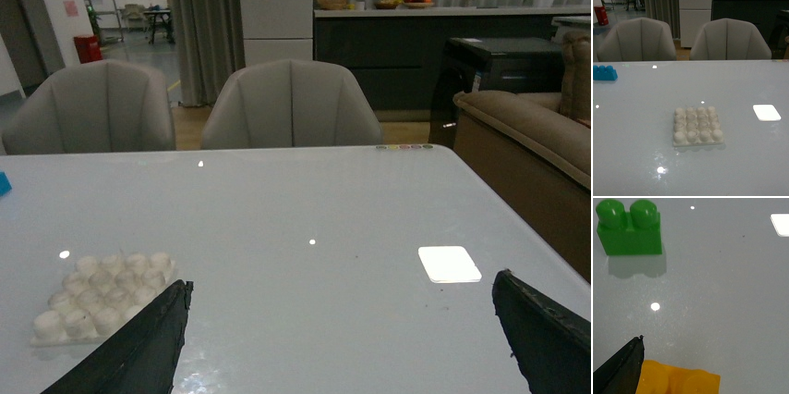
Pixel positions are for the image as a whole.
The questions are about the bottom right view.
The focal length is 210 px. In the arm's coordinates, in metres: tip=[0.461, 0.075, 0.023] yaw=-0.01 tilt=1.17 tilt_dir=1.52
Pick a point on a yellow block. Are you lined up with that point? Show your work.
Yellow block: at (676, 392)
Going straight down, the gripper lands at: (698, 384)
Error right in the image: about -0.020 m
Error up in the image: about -0.017 m
Image right, in the arm's axes = (cos(yaw), sin(yaw)) = (cos(-0.01), sin(-0.01)) = (1.000, -0.010)
Image up, in the arm's axes = (-sin(yaw), cos(yaw)) = (0.010, 1.000)
Move = error right * image right + error up * image up = -0.020 * (1.000, -0.010) + (-0.017) * (0.010, 1.000) = (-0.020, -0.017) m
New position = tip + move = (0.461, 0.075) + (-0.020, -0.017) = (0.441, 0.058) m
Distance to move = sqrt((-0.020)^2 + (-0.017)^2) = 0.026 m
Lined up (within 0.02 m)? 0.026 >= 0.02, so no
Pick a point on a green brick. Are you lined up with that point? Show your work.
Green brick: at (629, 229)
Going straight down, the gripper lands at: (698, 384)
Error right in the image: about -0.081 m
Error up in the image: about 0.135 m
Image right, in the arm's axes = (cos(yaw), sin(yaw)) = (cos(-0.01), sin(-0.01)) = (1.000, -0.010)
Image up, in the arm's axes = (-sin(yaw), cos(yaw)) = (0.010, 1.000)
Move = error right * image right + error up * image up = -0.081 * (1.000, -0.010) + 0.135 * (0.010, 1.000) = (-0.080, 0.136) m
New position = tip + move = (0.461, 0.075) + (-0.080, 0.136) = (0.381, 0.211) m
Distance to move = sqrt((-0.080)^2 + 0.136^2) = 0.158 m
Lined up (within 0.02 m)? 0.158 >= 0.02, so no
